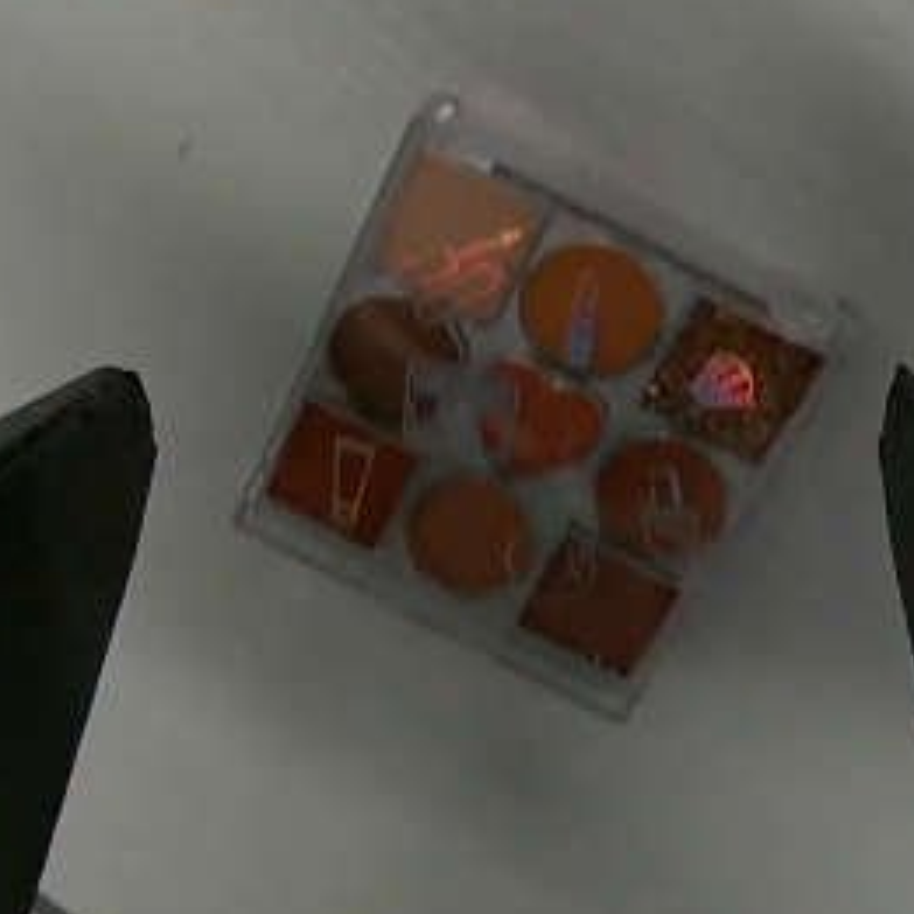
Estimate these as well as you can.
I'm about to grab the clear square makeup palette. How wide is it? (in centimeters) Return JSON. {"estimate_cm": 6.6}
